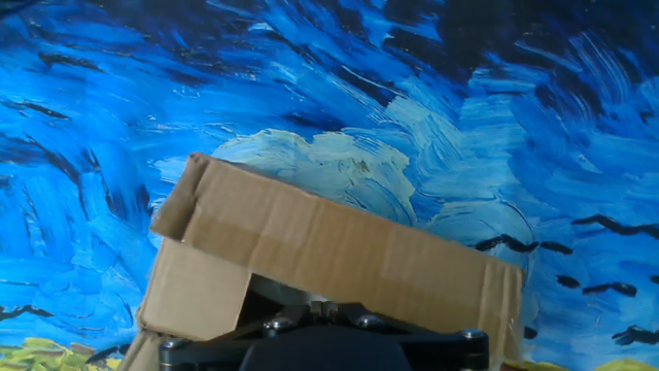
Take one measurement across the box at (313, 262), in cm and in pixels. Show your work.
Physical size ≈ 20.7 cm
Opposite edges: (165, 242), (520, 290)
Apparent size = sqrt((520 - 165)^2 + (290 - 242)^2) = 358 px
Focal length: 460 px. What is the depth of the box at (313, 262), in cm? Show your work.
Distance from the camera = focal length * physical size / apparent size = 460 * 20.7 / 358 = 26.6 cm
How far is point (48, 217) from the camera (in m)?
0.416
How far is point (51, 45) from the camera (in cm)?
41.7
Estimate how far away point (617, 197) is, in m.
0.411
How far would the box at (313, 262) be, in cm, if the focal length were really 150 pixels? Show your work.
Distance from the camera = focal length * physical size / apparent size = 150 * 20.7 / 358 = 8.7 cm
